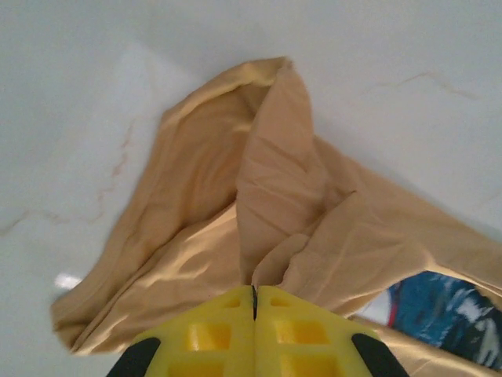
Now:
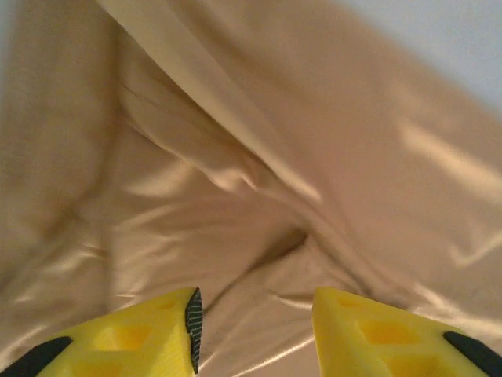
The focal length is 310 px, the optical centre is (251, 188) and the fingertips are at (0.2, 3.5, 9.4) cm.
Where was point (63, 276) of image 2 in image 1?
[143, 289]
